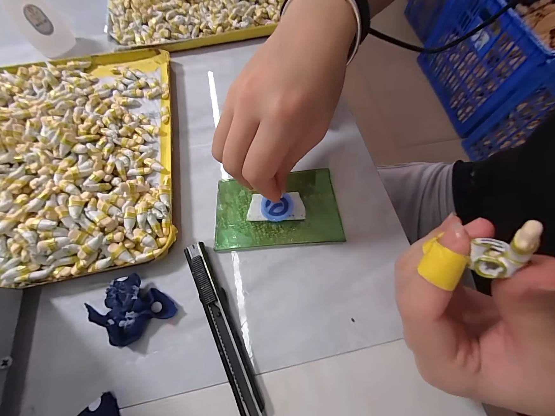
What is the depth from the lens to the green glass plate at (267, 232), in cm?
20.2
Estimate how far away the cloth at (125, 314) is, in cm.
16.7
